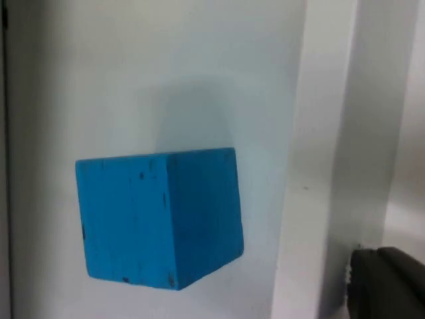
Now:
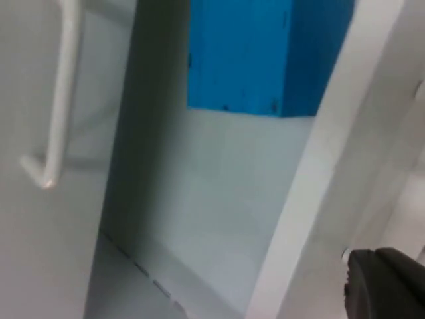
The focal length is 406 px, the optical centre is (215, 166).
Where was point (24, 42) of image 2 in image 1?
out of view
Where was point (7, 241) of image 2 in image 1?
out of view
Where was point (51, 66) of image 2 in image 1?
out of view
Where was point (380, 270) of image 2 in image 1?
on the gripper
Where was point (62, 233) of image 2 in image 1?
out of view
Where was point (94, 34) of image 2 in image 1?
out of view
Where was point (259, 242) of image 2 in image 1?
out of view
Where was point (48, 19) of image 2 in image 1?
out of view
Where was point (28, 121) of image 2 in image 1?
out of view
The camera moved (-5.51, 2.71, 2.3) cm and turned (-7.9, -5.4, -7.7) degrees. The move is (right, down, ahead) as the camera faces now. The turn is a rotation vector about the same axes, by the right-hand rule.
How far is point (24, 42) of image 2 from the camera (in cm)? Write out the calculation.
In image 1: out of view, so can't triangulate
Depth ≈ 14.4 cm
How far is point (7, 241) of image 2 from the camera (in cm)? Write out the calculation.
In image 1: out of view, so can't triangulate
Depth ≈ 17.3 cm
